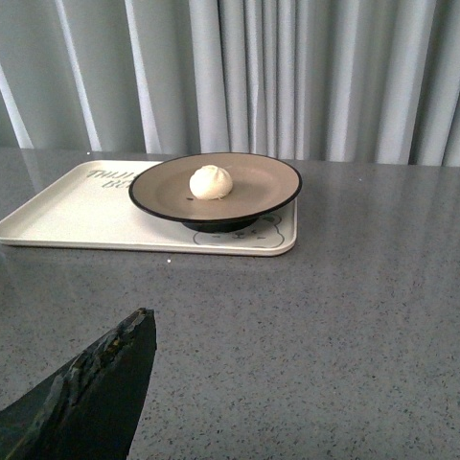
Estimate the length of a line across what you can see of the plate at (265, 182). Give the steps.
Actual size ≈ 21.2 cm
Edge pixels: (129, 192), (298, 192)
Apparent size = 298 - 129 = 169 px
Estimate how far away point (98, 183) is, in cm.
60.1
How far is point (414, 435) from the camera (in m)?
0.256
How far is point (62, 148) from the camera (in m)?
0.770
